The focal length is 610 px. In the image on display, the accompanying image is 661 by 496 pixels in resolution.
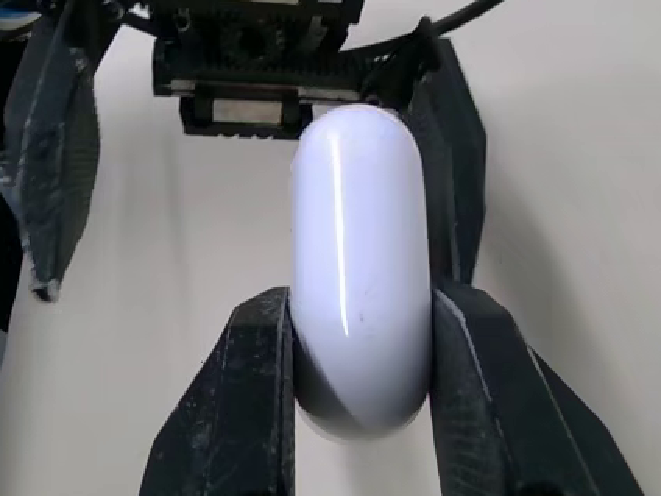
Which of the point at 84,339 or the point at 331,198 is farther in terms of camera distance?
the point at 84,339

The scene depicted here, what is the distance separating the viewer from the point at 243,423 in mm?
65

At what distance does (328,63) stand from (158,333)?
150mm

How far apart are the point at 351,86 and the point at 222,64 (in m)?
0.034

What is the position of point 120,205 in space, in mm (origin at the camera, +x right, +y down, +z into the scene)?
(-108, -22, 309)

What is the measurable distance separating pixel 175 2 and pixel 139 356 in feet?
0.534

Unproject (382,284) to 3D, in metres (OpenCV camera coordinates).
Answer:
(0.007, 0.005, 0.083)

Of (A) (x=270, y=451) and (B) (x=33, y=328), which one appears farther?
(B) (x=33, y=328)

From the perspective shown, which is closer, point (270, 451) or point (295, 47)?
point (270, 451)

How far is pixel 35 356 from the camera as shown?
27.2 centimetres

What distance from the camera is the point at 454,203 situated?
0.406 feet

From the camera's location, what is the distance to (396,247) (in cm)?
8.6

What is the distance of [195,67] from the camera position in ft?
0.506

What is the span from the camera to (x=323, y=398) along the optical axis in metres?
0.081

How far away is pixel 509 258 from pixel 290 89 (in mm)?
118

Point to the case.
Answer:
[359, 255]

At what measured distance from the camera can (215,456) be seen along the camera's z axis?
0.205ft

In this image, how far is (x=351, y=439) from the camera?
85 mm
